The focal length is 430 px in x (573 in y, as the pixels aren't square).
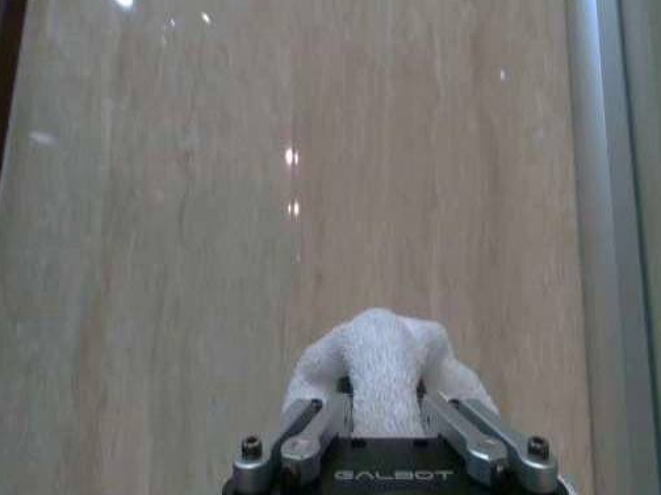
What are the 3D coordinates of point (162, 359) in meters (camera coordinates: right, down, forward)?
(-0.131, 0.066, 0.341)

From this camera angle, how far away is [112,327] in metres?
0.346

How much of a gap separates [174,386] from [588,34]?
0.417 m

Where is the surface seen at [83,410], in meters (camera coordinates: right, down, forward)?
(-0.188, 0.093, 0.335)

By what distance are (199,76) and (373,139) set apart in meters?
0.159

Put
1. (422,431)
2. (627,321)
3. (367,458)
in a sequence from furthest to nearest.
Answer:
(627,321) → (422,431) → (367,458)

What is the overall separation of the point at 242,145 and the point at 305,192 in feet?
0.206

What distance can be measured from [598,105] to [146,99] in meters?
0.389

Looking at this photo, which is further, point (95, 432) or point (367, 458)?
point (95, 432)

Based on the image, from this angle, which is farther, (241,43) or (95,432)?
(241,43)

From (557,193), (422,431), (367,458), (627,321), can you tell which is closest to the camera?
(367,458)

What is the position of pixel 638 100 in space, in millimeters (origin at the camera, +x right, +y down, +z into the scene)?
(262, -94, 344)

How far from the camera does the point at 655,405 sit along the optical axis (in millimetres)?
308

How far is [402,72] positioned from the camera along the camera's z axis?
38.3 centimetres

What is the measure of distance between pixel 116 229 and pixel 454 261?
0.280 m

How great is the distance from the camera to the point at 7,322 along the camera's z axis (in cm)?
34.7

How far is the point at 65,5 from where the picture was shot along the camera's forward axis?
0.393 metres

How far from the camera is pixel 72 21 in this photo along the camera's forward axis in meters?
0.391

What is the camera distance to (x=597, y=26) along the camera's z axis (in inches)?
14.15

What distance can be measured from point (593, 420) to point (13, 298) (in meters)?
0.462

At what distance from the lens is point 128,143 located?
14.63 inches

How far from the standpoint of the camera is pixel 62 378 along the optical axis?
0.339 metres

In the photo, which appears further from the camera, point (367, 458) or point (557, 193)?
point (557, 193)
